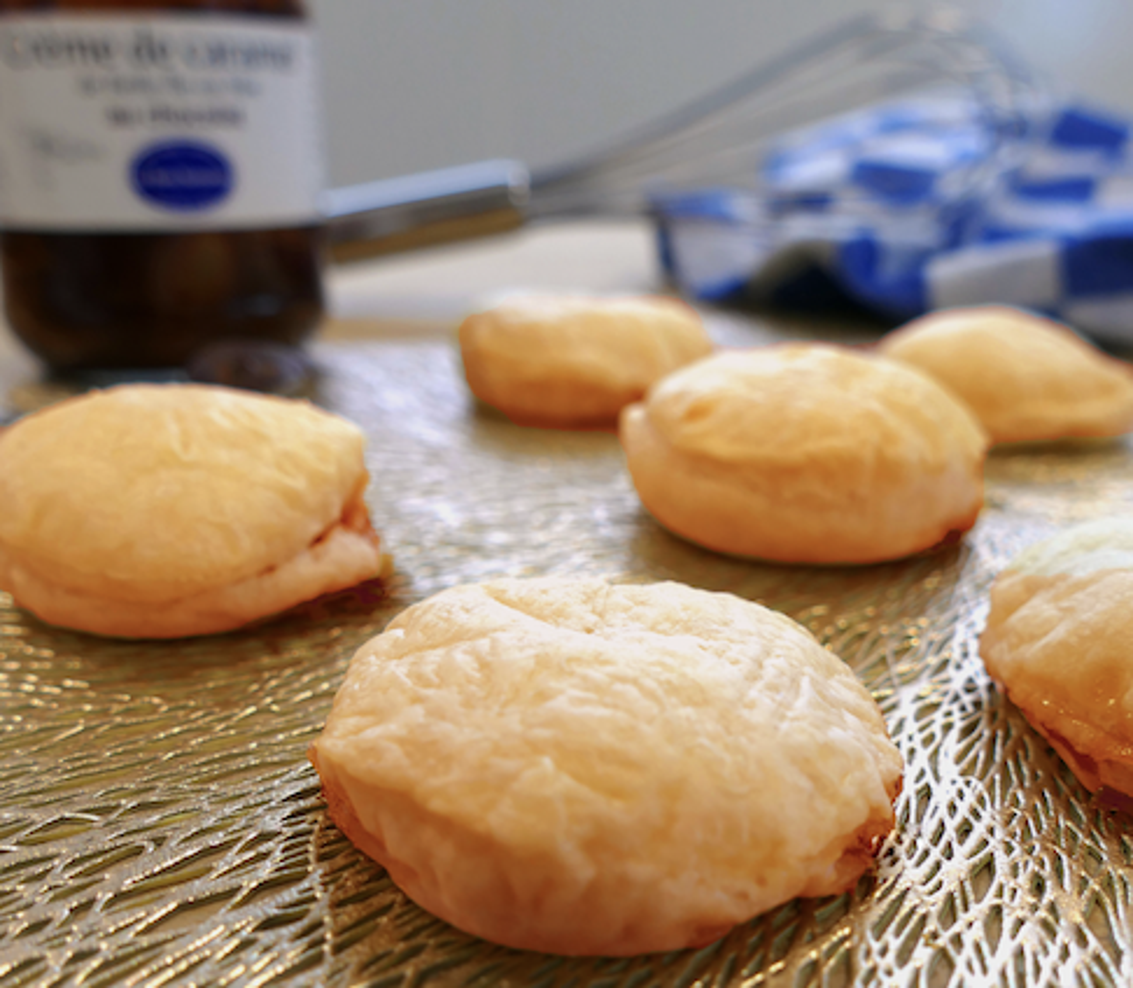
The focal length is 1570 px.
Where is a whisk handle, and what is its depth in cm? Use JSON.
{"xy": [425, 208], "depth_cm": 41.2}
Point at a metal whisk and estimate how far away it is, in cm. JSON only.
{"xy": [705, 136], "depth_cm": 43.5}
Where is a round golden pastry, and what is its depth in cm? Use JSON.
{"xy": [604, 765], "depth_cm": 21.7}
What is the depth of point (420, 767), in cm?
21.9
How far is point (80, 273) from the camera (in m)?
0.325
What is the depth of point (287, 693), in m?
0.247
